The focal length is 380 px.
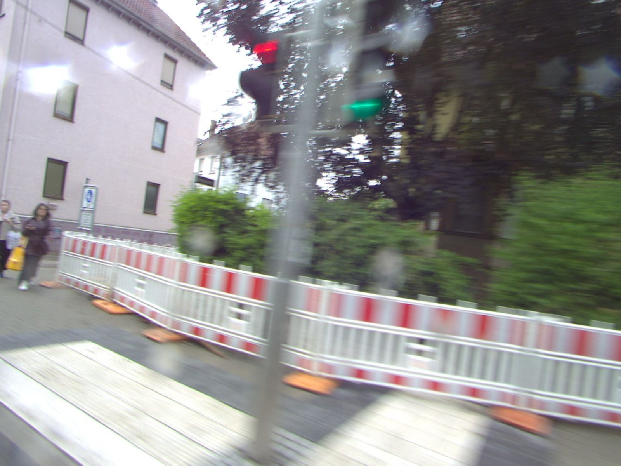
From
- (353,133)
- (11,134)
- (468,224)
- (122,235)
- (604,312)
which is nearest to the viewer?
(353,133)

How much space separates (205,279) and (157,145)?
17365mm

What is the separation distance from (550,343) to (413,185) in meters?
4.56

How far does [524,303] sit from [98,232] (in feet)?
58.6

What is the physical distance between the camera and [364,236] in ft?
19.4

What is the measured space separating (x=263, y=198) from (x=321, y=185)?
2488 centimetres

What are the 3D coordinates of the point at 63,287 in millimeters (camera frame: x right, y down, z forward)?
(-4911, 1037, 7657)

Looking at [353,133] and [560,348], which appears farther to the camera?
[560,348]

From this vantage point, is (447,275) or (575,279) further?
(447,275)

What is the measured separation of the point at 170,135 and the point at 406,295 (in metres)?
18.3

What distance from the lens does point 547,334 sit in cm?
376

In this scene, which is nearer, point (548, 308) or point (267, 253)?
point (548, 308)

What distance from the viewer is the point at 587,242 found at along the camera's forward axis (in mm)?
4325

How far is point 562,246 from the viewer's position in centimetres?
430

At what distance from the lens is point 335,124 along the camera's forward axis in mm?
2458

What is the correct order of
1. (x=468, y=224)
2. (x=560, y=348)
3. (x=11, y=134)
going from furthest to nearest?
(x=11, y=134) > (x=468, y=224) > (x=560, y=348)

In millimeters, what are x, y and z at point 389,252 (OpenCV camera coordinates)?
(1171, 287, 5687)

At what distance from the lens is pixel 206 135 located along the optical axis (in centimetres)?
911

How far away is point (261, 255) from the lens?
718 centimetres

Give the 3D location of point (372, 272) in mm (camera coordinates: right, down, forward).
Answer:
(941, 586, 5831)

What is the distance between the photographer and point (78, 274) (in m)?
7.23

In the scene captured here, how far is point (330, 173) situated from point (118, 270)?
456 cm

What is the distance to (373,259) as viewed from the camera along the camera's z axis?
575 cm
